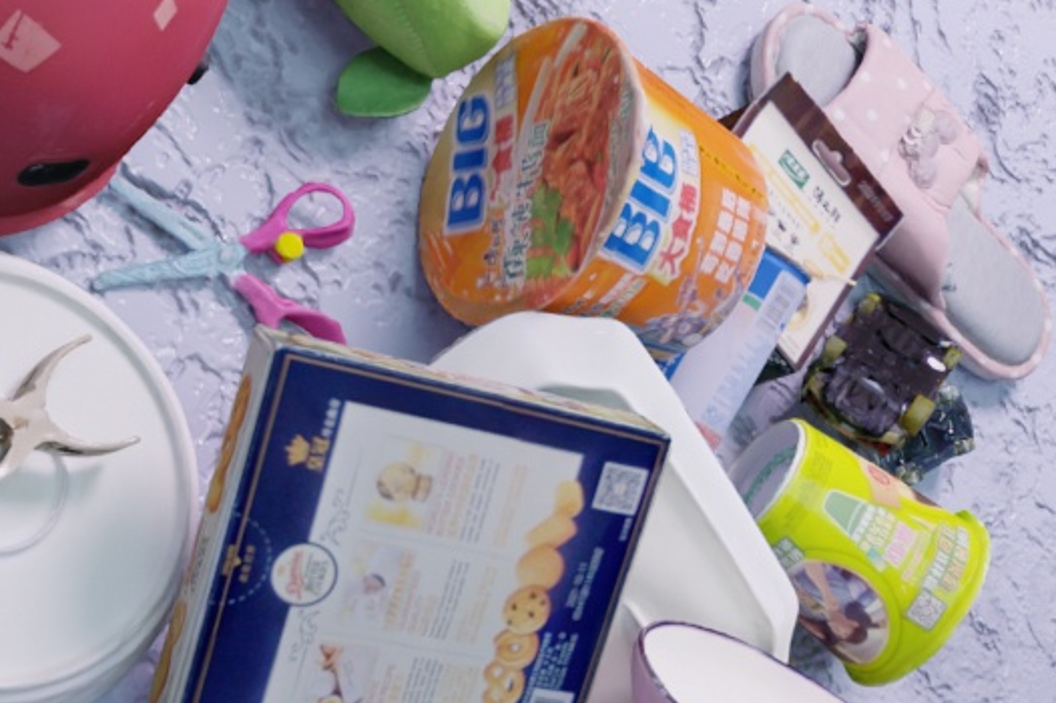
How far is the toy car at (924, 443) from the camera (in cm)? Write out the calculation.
Endpoints: (889, 472), (966, 402)
True span ≈ 6.1 cm
Apparent span = √((966 − 889)² + (472 − 402)²) = 104 px
Focal length ≈ 1840 px
Distance from the camera = focal length × true span / apparent span = 1840 × 6.1 / 104 = 107.9 cm
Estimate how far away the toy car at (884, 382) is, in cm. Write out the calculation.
Endpoints: (819, 351), (969, 448)
True span ≈ 10.0 cm
Apparent span = √((969 − 819)² + (448 − 351)²) = 179 px
Distance from the camera = focal length × true span / apparent span = 1840 × 10.0 / 179 = 102.8 cm
